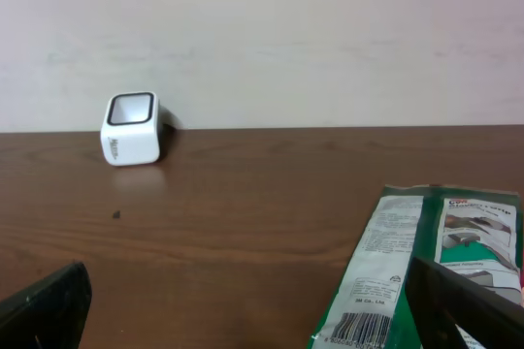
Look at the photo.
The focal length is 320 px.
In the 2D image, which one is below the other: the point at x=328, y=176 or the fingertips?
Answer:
the fingertips
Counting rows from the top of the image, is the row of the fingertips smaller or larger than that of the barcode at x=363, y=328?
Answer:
smaller
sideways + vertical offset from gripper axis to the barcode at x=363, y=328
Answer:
8.5 cm to the right, 12.0 cm down
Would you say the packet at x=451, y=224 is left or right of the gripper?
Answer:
right
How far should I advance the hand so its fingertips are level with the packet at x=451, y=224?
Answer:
17.4 cm
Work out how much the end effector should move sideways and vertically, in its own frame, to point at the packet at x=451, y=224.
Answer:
19.3 cm to the right, 9.3 cm down
